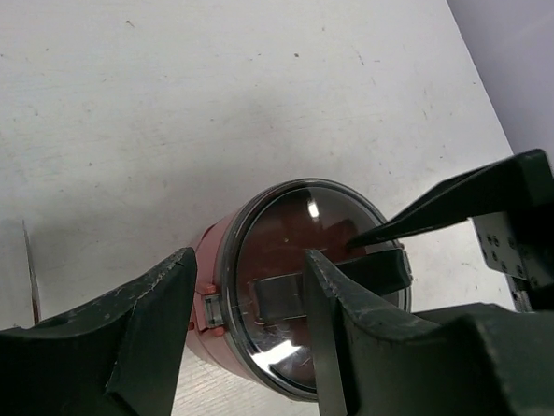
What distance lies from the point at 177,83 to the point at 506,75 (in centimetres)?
61.2

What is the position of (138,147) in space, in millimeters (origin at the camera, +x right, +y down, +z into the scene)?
(-135, -59, 354)

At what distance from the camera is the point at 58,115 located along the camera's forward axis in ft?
1.07

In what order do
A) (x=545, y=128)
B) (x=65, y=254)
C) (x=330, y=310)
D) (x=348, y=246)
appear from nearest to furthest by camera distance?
(x=330, y=310)
(x=348, y=246)
(x=65, y=254)
(x=545, y=128)

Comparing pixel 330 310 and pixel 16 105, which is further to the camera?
pixel 16 105

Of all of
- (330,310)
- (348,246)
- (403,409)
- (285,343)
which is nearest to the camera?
(403,409)

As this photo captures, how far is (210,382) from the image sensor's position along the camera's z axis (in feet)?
1.08

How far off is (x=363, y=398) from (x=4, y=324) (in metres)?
0.31

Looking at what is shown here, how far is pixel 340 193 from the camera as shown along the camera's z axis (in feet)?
0.83

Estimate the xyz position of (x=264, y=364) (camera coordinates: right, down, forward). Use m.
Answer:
(-0.007, 0.088, 0.204)

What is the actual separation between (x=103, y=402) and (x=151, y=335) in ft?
0.09

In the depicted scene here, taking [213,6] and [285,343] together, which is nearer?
[285,343]

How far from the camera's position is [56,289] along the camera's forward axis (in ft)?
0.96

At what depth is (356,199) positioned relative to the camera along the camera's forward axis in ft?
0.84

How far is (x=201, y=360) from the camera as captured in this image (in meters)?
0.33

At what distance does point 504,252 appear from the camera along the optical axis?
0.20 m

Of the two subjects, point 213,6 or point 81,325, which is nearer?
point 81,325

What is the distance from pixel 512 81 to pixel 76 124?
0.72 m

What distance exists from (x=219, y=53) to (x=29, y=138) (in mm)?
223

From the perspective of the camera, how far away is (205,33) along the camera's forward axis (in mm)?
423

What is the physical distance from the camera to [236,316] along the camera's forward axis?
0.666ft

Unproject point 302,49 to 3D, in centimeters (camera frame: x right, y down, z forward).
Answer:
(3.3, -21.0, 48.9)

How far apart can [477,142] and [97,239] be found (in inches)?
23.39
